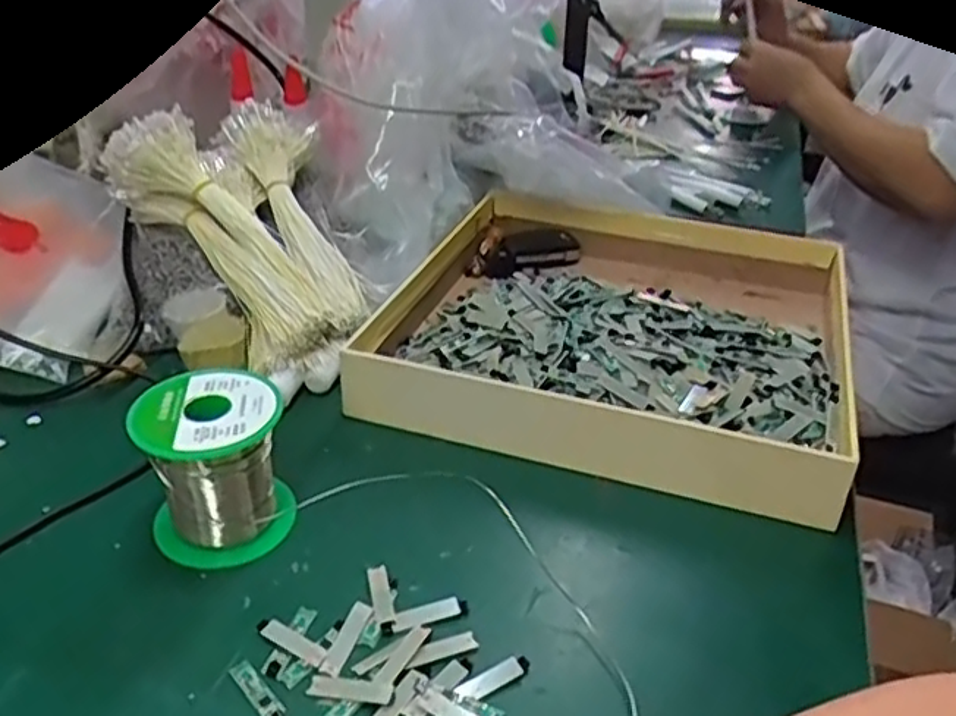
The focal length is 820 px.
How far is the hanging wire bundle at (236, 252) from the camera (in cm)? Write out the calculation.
Endpoints: (124, 123), (306, 357)
Real size ~ 19.3 cm
Size in the image = sqrt((306 - 124)**2 + (357 - 123)**2) = 296 px
Depth = focal length * real size / size in the image = 820 * 19.3 / 296 = 53.5 cm
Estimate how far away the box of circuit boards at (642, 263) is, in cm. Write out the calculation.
Endpoints: (352, 337), (860, 458)
Real size ~ 35.7 cm
Size in the image = sqrt((860 - 352)**2 + (458 - 337)**2) = 522 px
Depth = focal length * real size / size in the image = 820 * 35.7 / 522 = 56.1 cm
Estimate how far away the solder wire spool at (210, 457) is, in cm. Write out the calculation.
Endpoints: (210, 369), (210, 570)
Real size ~ 9.9 cm
Size in the image = 570 - 369 = 201 px
Depth = focal length * real size / size in the image = 820 * 9.9 / 201 = 40.4 cm
